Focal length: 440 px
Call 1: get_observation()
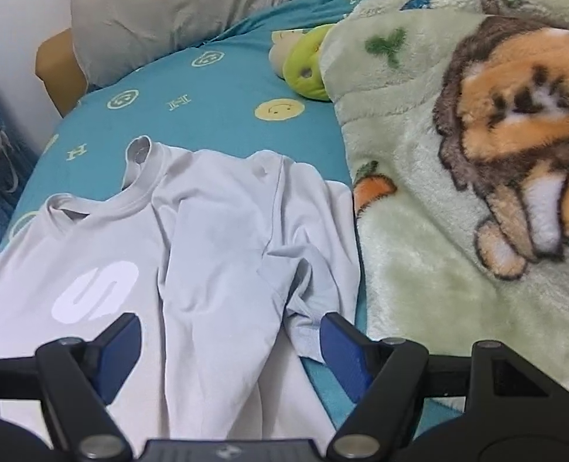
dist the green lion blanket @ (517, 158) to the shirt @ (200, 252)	0.252 m
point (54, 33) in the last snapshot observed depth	1.029 m
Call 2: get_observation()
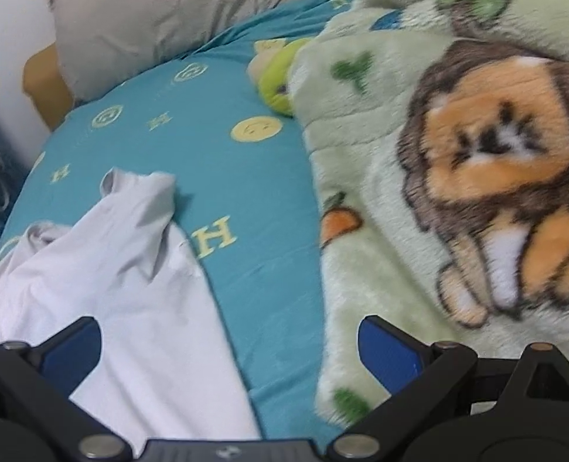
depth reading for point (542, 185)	0.192 m
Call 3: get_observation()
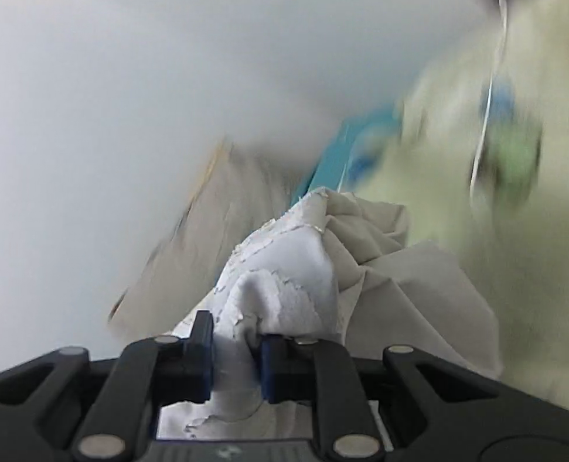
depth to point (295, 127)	1.430 m
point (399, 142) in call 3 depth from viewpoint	0.444 m
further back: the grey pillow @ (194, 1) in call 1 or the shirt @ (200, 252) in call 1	The grey pillow
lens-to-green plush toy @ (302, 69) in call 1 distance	0.573 m
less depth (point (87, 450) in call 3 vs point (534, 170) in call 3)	Point (87, 450) in call 3
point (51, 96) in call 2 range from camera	0.992 m
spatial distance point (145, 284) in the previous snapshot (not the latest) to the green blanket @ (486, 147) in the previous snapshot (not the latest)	0.291 m
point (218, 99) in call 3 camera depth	1.342 m
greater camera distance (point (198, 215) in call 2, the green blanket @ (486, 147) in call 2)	Point (198, 215) in call 2
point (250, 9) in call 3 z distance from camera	0.904 m
